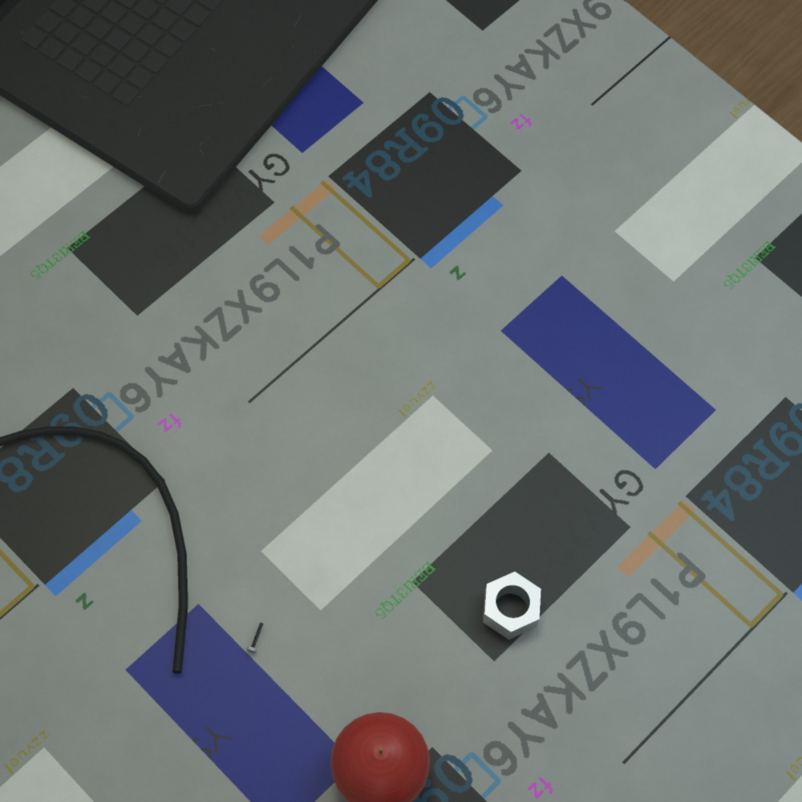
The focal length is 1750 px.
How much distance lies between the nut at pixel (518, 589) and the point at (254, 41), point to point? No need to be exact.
0.5 m.

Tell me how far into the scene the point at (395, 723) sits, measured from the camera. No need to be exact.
1.2 m.

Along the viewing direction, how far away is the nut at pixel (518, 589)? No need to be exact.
1.2 m.

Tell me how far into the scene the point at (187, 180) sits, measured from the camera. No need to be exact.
1.4 m.

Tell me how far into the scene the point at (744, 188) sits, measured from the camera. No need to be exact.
1.4 m.

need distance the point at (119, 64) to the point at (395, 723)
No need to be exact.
0.6 m.

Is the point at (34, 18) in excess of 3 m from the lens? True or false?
False.

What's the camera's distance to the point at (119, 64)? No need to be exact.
1.4 m.

